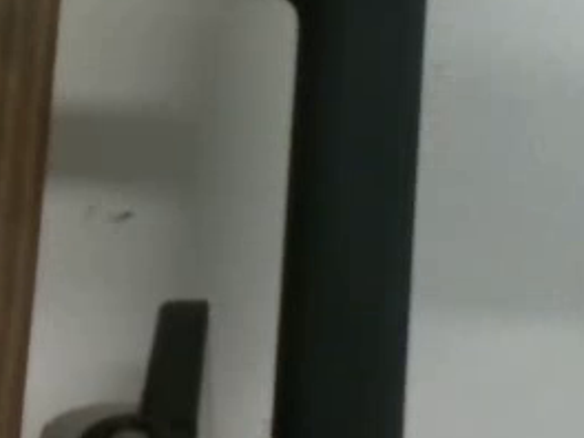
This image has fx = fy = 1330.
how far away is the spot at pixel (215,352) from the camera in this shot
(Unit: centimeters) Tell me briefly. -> The spot at pixel (215,352) lies at roughly 23.3 cm from the camera.
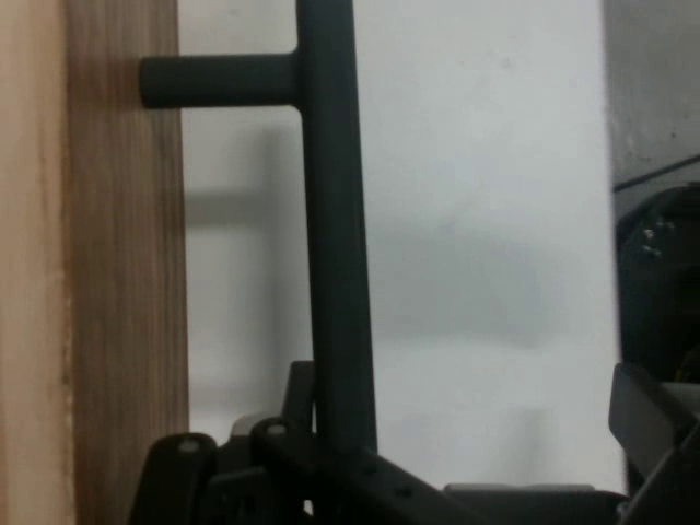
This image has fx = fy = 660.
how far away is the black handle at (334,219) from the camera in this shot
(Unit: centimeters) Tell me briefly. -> The black handle at (334,219) lies at roughly 13.0 cm from the camera.
